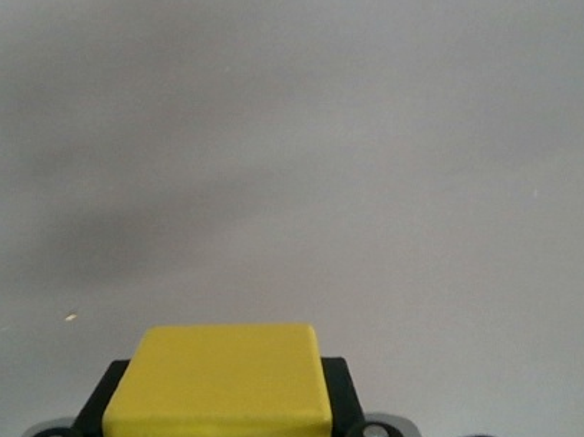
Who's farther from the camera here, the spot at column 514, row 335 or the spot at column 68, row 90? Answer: The spot at column 514, row 335.
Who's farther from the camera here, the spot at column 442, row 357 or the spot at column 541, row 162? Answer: The spot at column 442, row 357.
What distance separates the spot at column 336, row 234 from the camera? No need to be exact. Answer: 14 inches.
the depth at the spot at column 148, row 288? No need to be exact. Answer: 14 inches.
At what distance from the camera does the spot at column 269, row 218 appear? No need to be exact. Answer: 14 inches.
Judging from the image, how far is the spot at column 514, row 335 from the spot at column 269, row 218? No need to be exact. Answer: 8 inches.
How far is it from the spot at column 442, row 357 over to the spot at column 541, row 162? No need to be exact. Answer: 6 inches.
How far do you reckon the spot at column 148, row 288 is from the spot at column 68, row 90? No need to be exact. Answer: 5 inches.
